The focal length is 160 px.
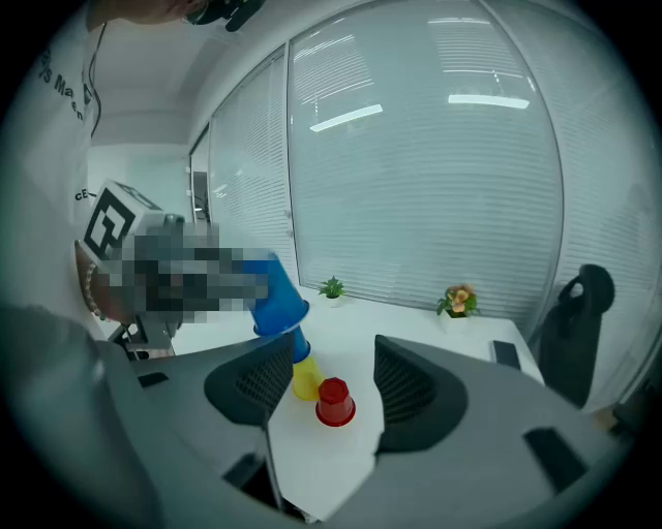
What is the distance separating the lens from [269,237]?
849 mm

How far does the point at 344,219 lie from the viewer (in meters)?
0.596

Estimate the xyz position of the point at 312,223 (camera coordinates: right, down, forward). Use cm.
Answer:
(-8.8, -17.4, 67.8)

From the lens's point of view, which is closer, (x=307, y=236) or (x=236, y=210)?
(x=307, y=236)

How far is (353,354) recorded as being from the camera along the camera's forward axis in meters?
0.362

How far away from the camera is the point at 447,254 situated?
43.9 centimetres

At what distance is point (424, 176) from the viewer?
41.2cm

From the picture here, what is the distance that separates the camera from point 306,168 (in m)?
0.622

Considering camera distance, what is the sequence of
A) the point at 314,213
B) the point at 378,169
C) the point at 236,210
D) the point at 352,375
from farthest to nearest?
the point at 236,210 → the point at 314,213 → the point at 378,169 → the point at 352,375

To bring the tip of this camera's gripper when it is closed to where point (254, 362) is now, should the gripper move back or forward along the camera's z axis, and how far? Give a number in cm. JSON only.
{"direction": "back", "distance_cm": 4.6}

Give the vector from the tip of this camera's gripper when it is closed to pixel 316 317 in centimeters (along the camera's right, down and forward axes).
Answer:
(-5.1, 13.8, 42.2)

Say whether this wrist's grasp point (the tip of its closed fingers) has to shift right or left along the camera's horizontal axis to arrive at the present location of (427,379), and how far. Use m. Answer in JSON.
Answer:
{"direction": "right", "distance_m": 0.043}

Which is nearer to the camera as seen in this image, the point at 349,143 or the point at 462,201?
the point at 462,201

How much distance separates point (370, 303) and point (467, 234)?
0.412m

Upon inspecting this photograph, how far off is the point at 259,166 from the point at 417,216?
85.6cm

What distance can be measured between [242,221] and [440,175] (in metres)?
1.112

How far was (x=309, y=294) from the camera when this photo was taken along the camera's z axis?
701 mm

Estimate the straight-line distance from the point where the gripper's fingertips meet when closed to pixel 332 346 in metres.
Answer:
0.339

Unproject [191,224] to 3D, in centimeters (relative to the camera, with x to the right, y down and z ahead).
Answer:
(-200.7, -54.7, 175.9)

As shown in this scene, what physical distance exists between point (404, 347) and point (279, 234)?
81.4 centimetres

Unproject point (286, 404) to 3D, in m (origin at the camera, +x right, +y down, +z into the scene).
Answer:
(-0.091, 0.277, 0.238)

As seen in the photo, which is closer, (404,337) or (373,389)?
(373,389)

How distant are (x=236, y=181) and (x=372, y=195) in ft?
3.161

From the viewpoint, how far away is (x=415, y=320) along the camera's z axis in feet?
1.474

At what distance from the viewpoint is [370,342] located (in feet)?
1.301

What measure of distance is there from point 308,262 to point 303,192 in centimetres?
32.8

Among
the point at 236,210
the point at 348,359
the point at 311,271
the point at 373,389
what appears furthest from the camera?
the point at 236,210
